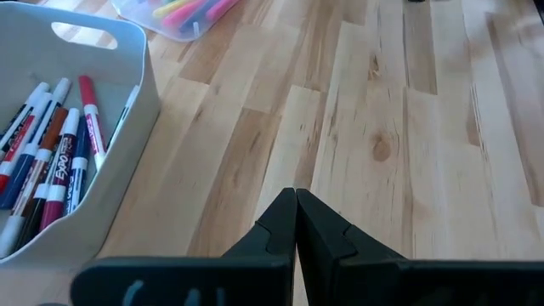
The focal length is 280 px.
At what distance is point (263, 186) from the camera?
0.25 m

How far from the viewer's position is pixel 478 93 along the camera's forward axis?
34.2cm

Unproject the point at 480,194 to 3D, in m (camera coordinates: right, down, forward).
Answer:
(0.206, 0.038, 0.271)

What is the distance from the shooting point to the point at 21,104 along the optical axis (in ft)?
0.85

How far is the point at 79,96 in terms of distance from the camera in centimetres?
27.5

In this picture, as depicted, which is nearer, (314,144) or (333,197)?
(333,197)

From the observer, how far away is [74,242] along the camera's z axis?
0.18 metres

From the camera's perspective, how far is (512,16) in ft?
1.44

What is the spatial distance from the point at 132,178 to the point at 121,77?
0.10 metres

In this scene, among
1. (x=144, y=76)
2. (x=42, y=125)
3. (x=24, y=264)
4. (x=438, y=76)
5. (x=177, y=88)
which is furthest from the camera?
(x=438, y=76)

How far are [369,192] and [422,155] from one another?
0.262 ft

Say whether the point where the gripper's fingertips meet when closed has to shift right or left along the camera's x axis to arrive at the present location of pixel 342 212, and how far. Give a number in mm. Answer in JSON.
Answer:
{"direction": "right", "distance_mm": 52}

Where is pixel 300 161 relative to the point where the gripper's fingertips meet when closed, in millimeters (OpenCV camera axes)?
(16, -14, 161)

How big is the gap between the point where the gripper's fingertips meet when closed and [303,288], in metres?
0.14

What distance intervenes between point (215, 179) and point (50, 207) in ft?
0.42

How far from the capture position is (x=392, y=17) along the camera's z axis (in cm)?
40.6

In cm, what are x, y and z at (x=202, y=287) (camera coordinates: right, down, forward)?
(-0.9, 1.7, 3.5)

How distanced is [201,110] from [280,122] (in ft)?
0.28

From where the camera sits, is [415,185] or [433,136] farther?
[433,136]

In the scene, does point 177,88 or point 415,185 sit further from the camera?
point 177,88

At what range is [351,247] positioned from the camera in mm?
62

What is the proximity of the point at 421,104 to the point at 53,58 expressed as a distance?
39.3 cm

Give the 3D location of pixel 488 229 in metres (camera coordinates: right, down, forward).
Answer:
(0.199, 0.069, 0.253)

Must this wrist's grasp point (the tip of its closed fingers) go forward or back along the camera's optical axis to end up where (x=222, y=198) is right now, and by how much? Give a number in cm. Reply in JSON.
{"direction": "forward", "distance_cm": 13.5}

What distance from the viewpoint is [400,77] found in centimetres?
34.3

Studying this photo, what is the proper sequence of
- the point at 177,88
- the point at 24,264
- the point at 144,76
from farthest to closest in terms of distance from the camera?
the point at 177,88, the point at 144,76, the point at 24,264

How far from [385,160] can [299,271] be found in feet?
0.47
